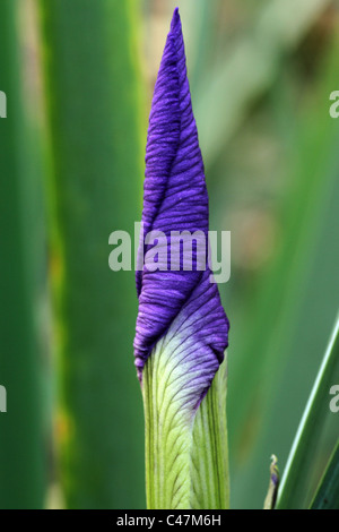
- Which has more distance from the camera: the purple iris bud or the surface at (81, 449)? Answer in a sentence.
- Seen from the camera, of the surface at (81, 449) and the purple iris bud the further one is the surface at (81, 449).
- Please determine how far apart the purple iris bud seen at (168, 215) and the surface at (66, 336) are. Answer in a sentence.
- The purple iris bud seen at (168, 215) and the surface at (66, 336) are 7.6 cm apart.
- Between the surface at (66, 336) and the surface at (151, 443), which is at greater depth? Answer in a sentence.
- Between the surface at (66, 336) and the surface at (151, 443), the more distant from the lens is the surface at (66, 336).
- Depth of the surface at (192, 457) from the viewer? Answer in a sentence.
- The surface at (192, 457) has a depth from the camera of 21.1 cm.
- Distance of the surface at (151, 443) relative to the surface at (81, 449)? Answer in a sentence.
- The real-world distance between the surface at (81, 449) and the surface at (151, 443) is approximately 6.1 cm.
